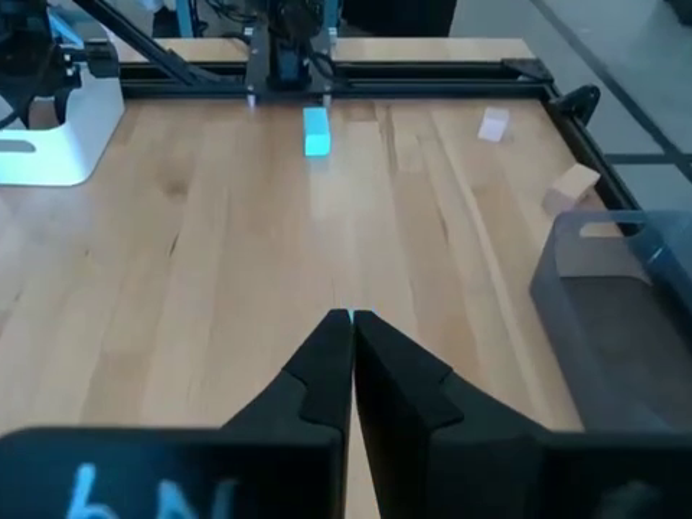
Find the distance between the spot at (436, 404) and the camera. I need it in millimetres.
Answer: 65
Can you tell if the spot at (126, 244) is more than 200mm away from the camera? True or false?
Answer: True.
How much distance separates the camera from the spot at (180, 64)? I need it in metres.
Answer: 0.635
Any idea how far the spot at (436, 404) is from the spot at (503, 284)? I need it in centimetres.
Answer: 43.6
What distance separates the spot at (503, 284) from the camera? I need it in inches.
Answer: 18.8
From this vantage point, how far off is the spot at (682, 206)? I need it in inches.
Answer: 76.3
